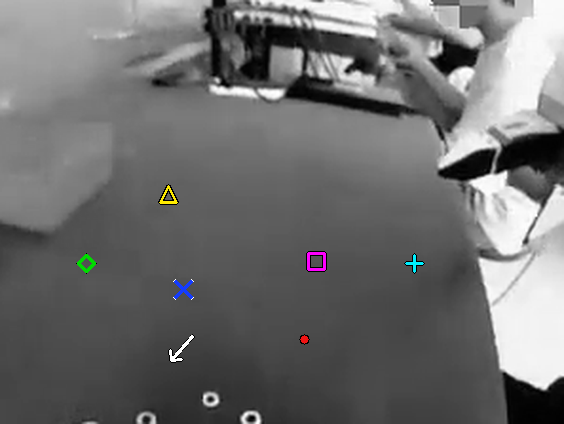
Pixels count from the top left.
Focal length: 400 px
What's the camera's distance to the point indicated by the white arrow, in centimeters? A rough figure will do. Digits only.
21

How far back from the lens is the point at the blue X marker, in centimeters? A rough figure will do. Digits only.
26

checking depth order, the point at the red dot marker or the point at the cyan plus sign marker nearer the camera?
point at the red dot marker

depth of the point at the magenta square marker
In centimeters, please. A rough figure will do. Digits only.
30

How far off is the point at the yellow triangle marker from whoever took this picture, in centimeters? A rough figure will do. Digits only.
36

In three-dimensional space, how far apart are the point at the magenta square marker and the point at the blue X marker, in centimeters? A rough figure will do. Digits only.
10

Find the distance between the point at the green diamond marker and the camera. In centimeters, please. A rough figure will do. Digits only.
27

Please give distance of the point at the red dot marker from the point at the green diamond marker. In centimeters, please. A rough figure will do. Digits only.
17

